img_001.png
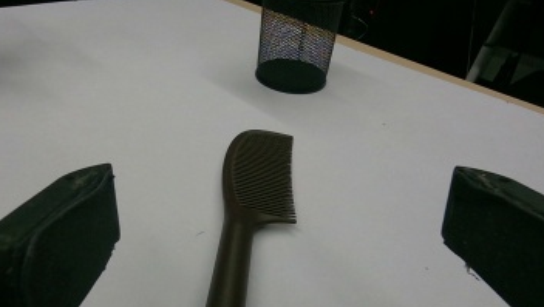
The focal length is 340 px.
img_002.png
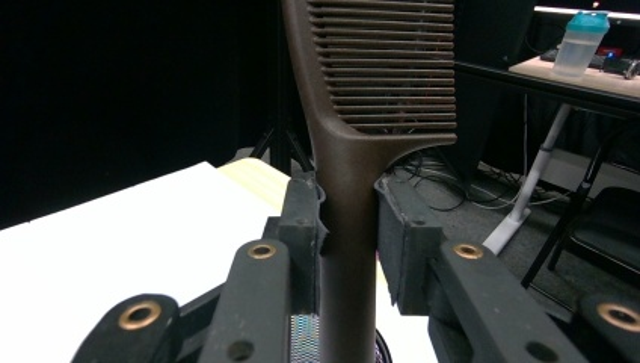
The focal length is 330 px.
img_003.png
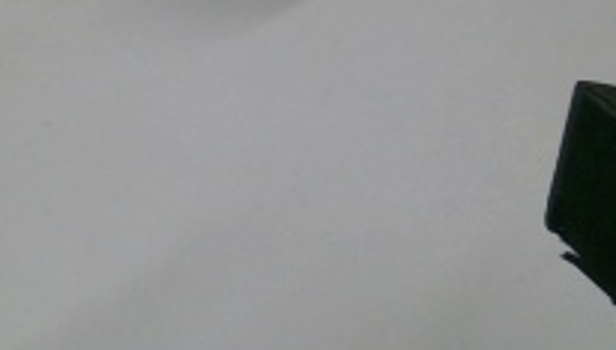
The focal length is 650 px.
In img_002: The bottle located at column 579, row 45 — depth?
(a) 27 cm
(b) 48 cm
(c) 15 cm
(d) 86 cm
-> (d) 86 cm
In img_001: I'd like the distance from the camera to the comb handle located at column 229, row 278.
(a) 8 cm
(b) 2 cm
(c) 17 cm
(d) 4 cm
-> (c) 17 cm
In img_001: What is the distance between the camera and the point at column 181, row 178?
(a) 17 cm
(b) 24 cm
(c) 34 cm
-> (b) 24 cm
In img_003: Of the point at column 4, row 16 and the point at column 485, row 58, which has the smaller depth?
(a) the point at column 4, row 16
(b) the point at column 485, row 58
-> (b) the point at column 485, row 58
